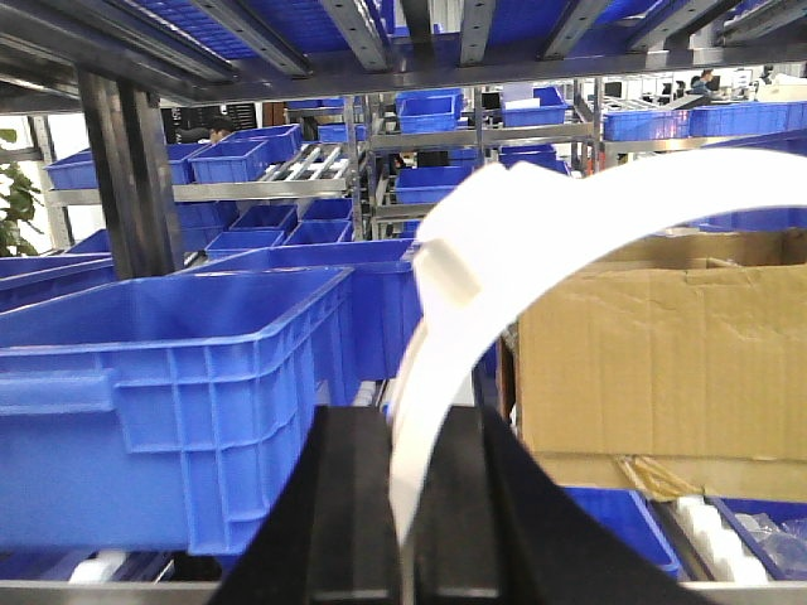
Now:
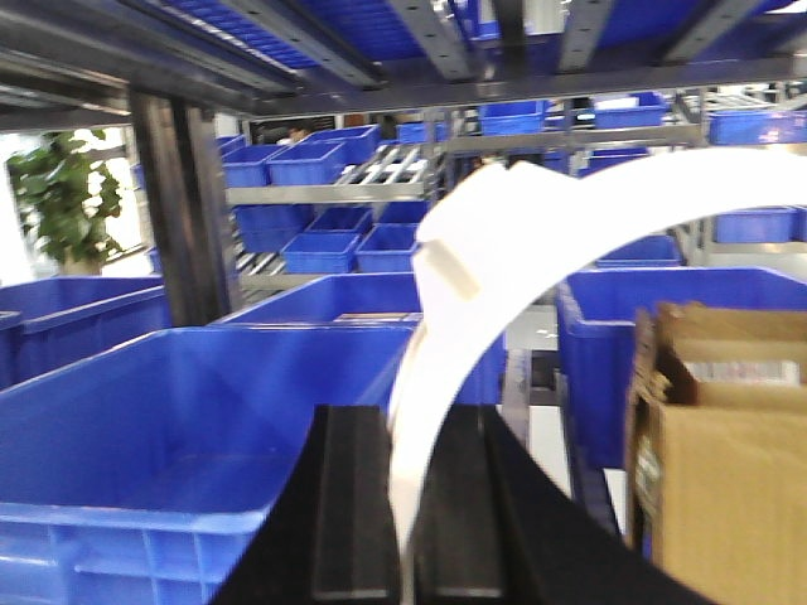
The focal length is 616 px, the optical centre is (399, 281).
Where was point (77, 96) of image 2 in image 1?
[29, 80]
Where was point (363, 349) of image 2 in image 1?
[302, 286]
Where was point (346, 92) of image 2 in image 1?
[277, 80]
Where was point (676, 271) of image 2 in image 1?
hidden
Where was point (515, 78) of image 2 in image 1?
[424, 70]
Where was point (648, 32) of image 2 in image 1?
[530, 32]
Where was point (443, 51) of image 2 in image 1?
[363, 43]
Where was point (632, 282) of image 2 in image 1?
hidden
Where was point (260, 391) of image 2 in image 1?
[215, 329]
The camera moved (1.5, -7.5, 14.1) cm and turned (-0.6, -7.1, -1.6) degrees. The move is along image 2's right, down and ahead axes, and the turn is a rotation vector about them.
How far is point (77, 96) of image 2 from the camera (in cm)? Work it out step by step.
Same point in image 1: (29, 80)
Lens distortion: small
Without the rotation = (29, 80) rotated by (0.6, 7.1, 1.6) degrees = (130, 77)
Shift in x = 130 − 77 = 53 px
Pixels from centre = 130 − 399 = -269 px
Depth = (focal length × move right − pixels from centre × move ahead) ÷ shift = (616 × 1.5 − (-269) × 14.1) ÷ 53 = (924 − (-3792.9)) ÷ 53 = 4716.9 ÷ 53 = 89.0 cm
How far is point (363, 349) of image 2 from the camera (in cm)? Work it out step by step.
Same point in image 1: (302, 286)
Lens distortion: small
Without the rotation = (302, 286) rotated by (0.6, 7.1, 1.6) degrees = (379, 278)
Shift in y = 278 − 349 = -71 px
Pixels from centre = 278 − 281 = -3 px
Depth = (focal length × move down − pixels from centre × move ahead) ÷ shift = (616 × (-7.5) − (-3) × 14.1) ÷ (-71) = (-4620 − (-42.3)) ÷ (-71) = -4577.7 ÷ (-71) = 64.5 cm
